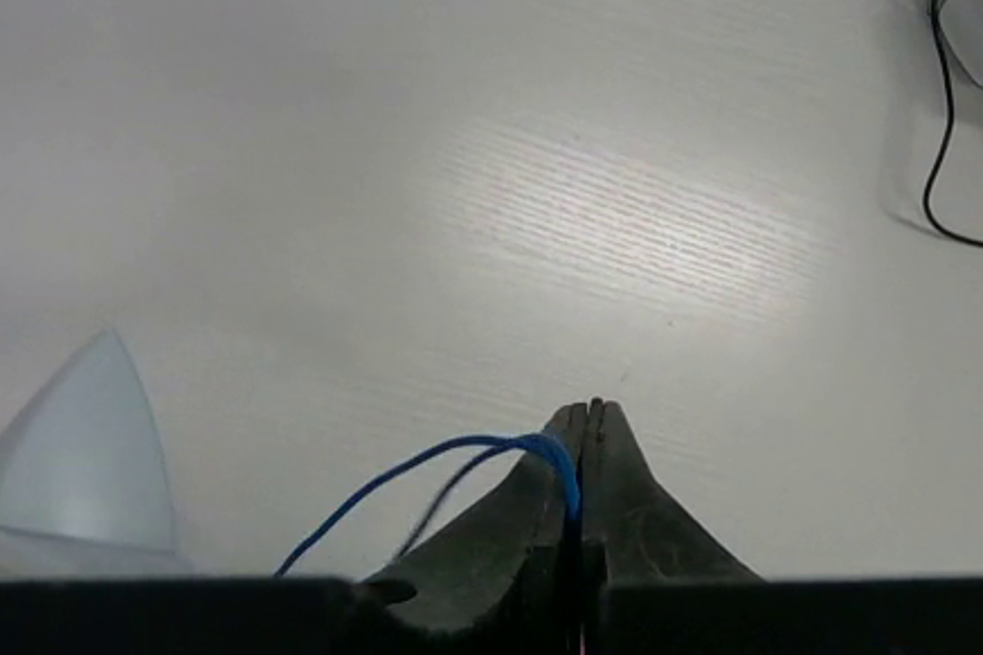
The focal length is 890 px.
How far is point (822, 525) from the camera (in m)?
0.38
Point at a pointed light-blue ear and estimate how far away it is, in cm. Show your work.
Location: (73, 471)
Edges: (63, 537), (91, 343)
Span in pixels = √((91 − 63)² + (537 − 343)²) = 196 px
Physical span ≈ 6.9 cm
Depth = focal length × physical span / span in pixels = 890 × 6.9 / 196 = 31.3 cm
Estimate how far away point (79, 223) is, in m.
0.32
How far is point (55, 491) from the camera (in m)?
0.31
